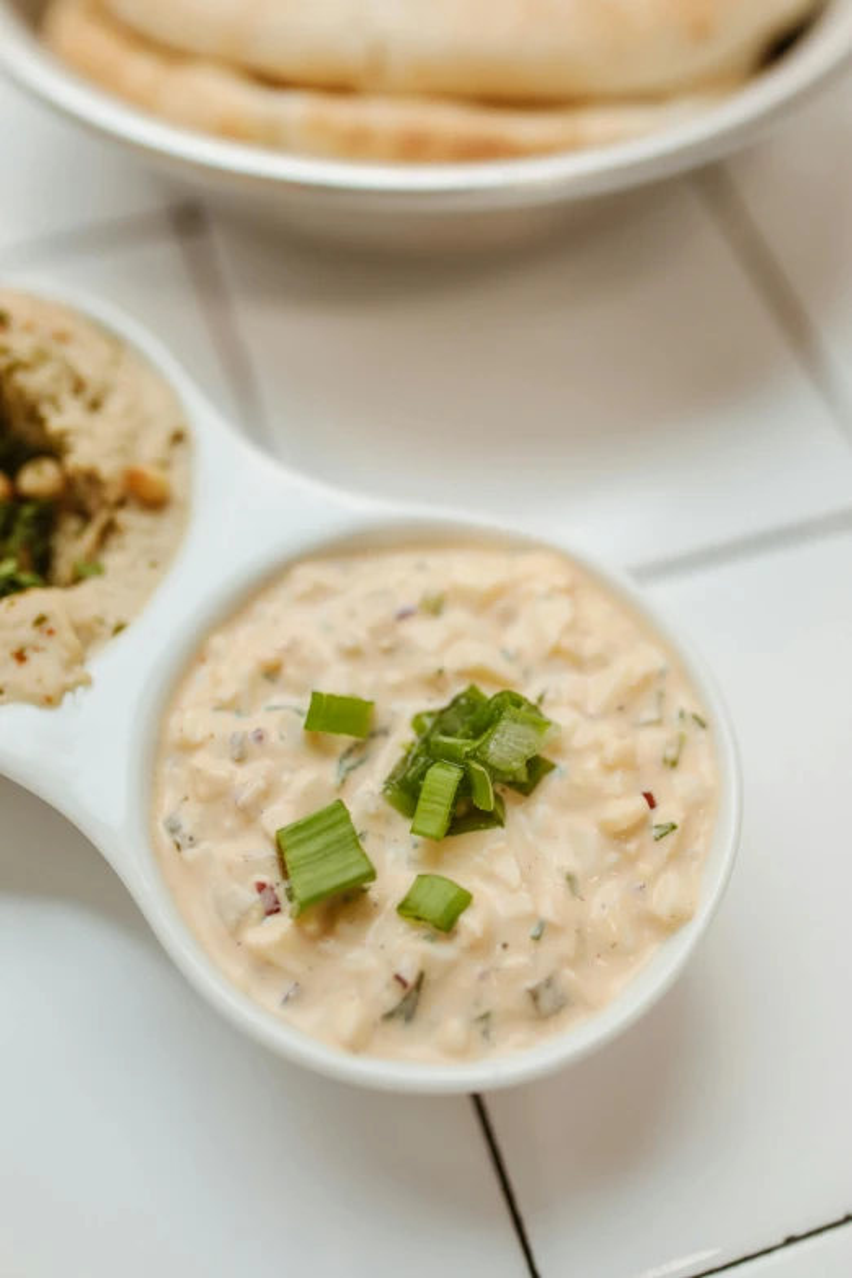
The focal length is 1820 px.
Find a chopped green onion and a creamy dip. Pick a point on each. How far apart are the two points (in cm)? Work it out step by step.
Chopped green onion: at (323, 857), depth ≈ 22.7 cm
Creamy dip: at (516, 874), depth ≈ 22.8 cm
Offset in the image plane ≈ 2.4 cm
Depth offset = 22.8 - 22.7 = 0.1 cm
Straight-line distance = √(offset in the image plane² + depth offset²) = √(2.4² + 0.1²) = 2.4 cm
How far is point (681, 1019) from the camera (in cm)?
25.0
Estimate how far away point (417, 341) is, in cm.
32.0
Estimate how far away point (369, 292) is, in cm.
32.5
